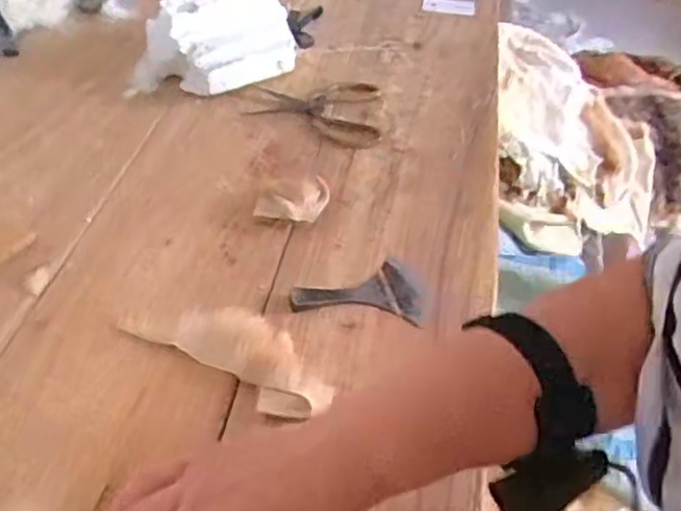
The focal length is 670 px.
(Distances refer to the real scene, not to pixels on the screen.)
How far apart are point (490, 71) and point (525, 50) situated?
60.9 centimetres

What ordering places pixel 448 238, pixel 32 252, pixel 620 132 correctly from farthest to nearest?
pixel 620 132 → pixel 448 238 → pixel 32 252

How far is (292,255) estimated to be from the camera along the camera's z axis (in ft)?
2.187

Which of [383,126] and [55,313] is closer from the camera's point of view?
[55,313]

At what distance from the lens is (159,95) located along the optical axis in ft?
2.826

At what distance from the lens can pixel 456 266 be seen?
677mm

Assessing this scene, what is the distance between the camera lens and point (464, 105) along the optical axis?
89.2 cm

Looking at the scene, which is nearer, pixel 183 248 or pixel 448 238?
pixel 183 248

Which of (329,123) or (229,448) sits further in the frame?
(329,123)

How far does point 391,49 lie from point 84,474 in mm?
736

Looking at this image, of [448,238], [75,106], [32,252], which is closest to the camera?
[32,252]

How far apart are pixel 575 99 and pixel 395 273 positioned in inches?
36.39

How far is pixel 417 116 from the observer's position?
0.871 m

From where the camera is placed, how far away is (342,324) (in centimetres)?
61.0

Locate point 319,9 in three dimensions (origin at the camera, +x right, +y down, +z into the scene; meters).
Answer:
(-0.034, -0.378, 1.033)

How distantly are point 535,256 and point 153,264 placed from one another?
970mm

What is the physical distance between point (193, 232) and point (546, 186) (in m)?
0.929

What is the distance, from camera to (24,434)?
0.495 meters

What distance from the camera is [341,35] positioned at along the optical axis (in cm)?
97.8

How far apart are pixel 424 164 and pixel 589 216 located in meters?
0.793

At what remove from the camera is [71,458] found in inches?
19.02

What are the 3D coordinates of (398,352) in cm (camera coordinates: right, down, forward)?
(4.9, 8.4, 59.3)

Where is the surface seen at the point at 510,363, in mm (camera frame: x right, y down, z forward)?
(96, 62, 396)
